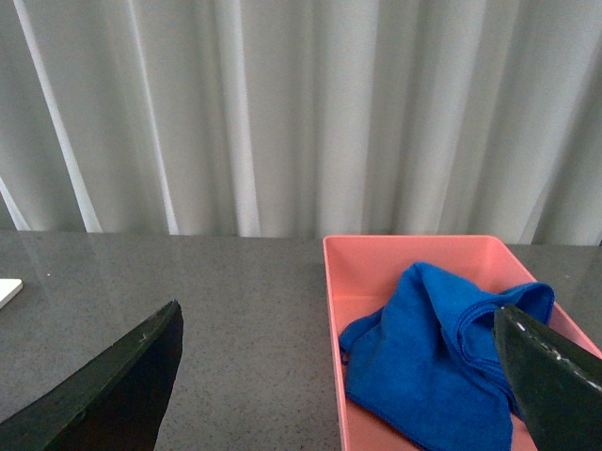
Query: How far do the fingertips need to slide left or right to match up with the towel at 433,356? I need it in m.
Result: 0.136 m to the right
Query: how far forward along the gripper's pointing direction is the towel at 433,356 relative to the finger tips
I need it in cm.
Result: about 21.0 cm
